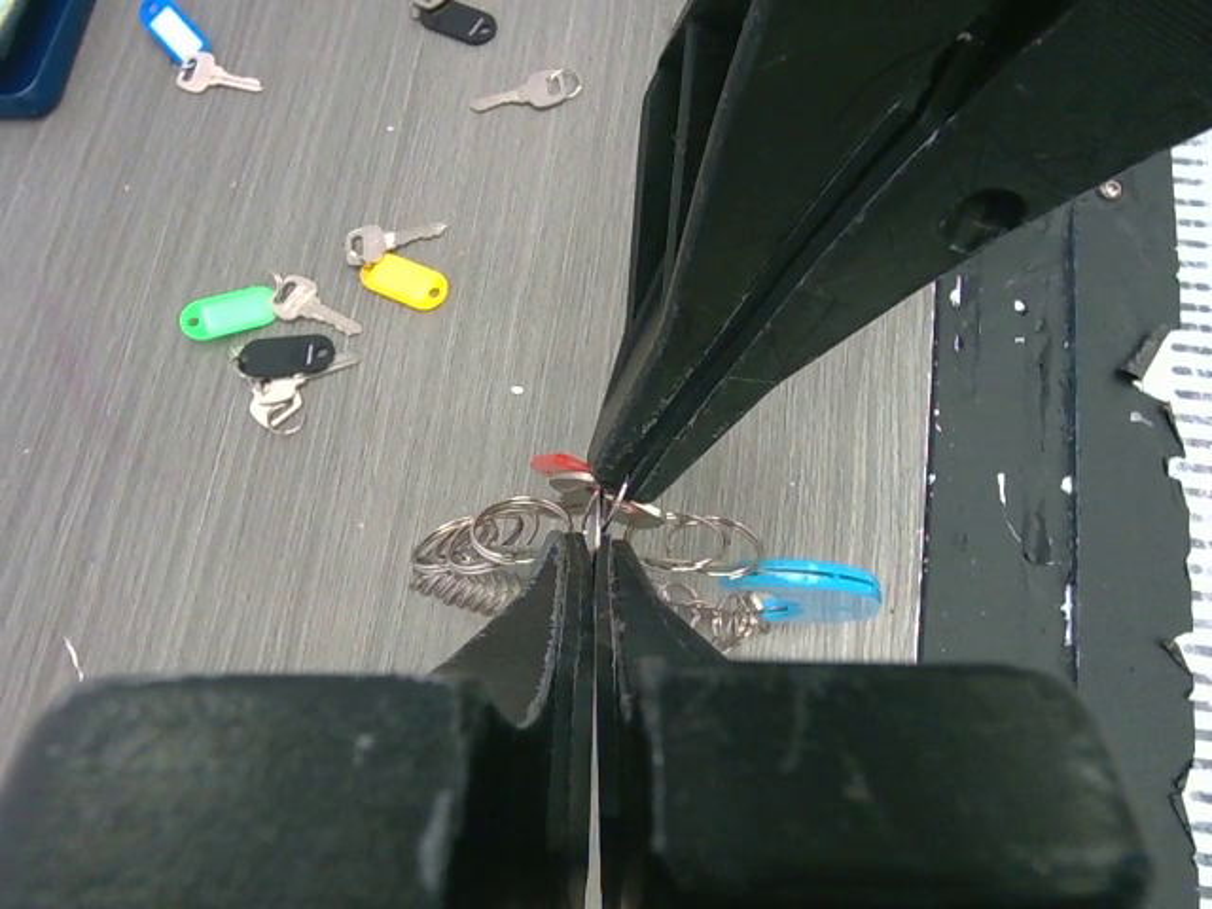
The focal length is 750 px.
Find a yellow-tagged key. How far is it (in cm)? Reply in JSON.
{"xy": [402, 279], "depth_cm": 37.0}
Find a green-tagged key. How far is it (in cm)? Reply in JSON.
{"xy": [237, 311], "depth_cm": 37.0}
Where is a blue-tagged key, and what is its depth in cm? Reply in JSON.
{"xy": [182, 42], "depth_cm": 42.1}
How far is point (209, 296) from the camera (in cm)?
38.4
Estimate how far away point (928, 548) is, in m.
0.316
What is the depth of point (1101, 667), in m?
0.296
